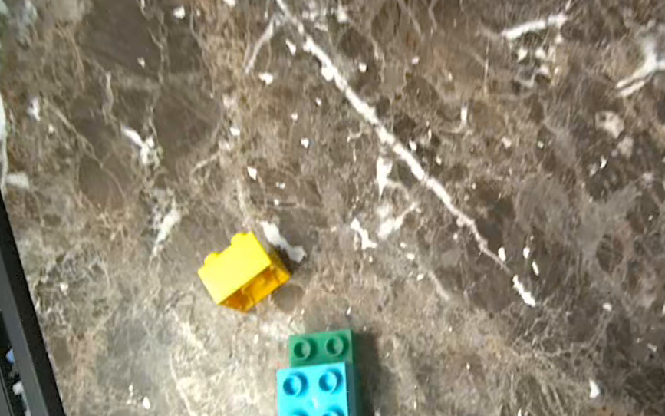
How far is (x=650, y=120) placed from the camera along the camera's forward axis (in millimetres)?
268

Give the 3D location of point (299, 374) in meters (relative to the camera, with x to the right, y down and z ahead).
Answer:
(-0.013, 0.070, 0.233)

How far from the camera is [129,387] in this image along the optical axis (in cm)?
29.1

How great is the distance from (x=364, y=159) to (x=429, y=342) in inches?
4.04

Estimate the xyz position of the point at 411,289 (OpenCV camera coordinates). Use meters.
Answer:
(0.044, 0.042, 0.272)

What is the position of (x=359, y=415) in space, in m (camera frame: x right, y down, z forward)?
(0.014, 0.098, 0.252)

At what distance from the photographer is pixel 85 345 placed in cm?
30.3

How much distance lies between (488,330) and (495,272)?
0.03 metres

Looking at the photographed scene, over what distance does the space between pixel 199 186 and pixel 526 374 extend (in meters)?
0.21

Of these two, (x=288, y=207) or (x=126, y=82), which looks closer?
(x=288, y=207)

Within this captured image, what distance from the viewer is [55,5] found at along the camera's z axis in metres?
0.37

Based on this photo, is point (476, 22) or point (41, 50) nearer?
point (476, 22)

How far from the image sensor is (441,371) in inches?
10.10

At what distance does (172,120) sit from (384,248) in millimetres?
145

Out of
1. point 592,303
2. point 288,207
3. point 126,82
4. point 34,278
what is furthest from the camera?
point 126,82

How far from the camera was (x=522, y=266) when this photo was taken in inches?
10.31

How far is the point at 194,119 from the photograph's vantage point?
328mm

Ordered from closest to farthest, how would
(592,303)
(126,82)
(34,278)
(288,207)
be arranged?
(592,303) < (288,207) < (34,278) < (126,82)

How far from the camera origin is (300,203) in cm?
29.9

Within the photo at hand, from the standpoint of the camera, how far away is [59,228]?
32.7 cm

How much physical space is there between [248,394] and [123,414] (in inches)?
2.63

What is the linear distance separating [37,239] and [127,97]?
3.57 inches
